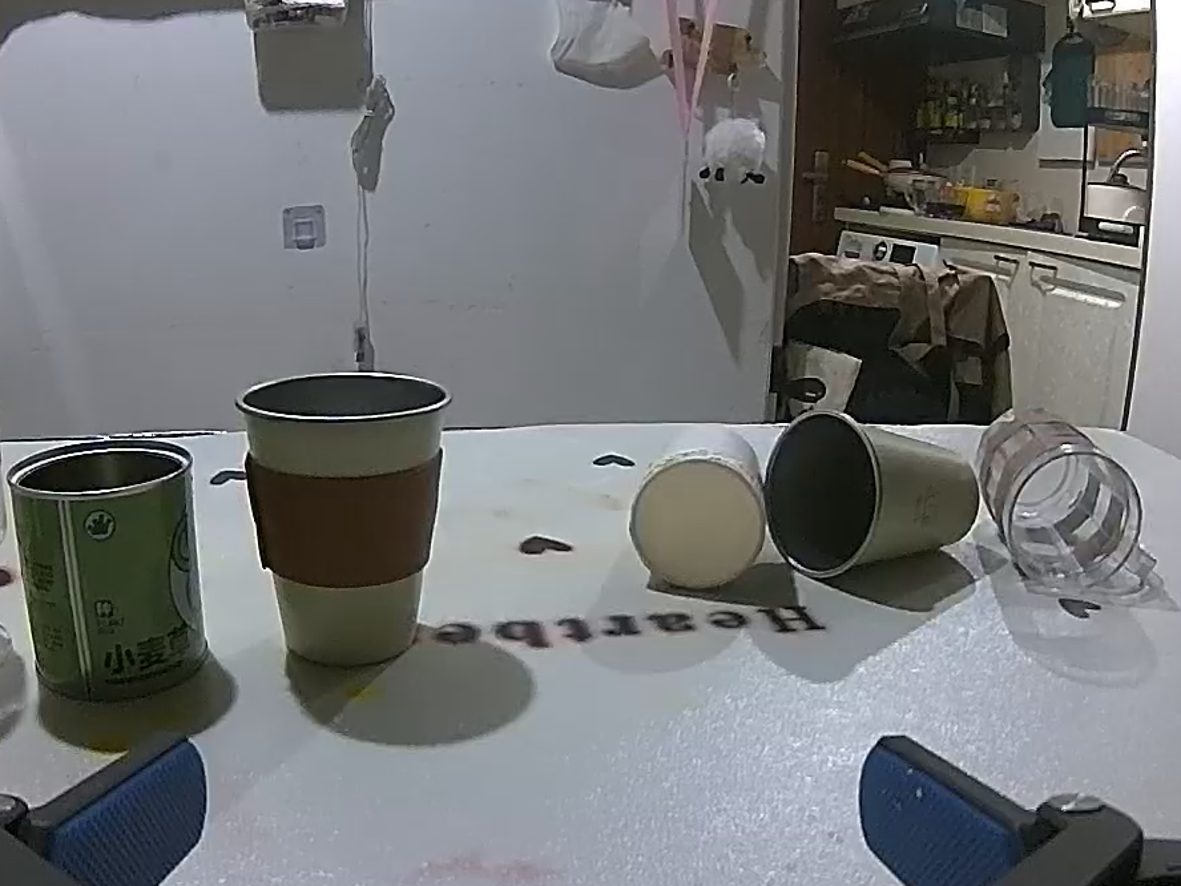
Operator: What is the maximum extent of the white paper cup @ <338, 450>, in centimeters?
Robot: Approx. 12.1 centimeters.
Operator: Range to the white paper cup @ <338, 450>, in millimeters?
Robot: Approx. 356 millimeters.
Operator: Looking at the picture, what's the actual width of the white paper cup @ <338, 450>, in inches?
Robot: Approx. 2.7 inches.
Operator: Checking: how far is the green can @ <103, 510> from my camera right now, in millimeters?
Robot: Approx. 332 millimeters.
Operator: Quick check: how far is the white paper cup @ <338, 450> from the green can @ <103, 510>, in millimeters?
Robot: Approx. 89 millimeters.
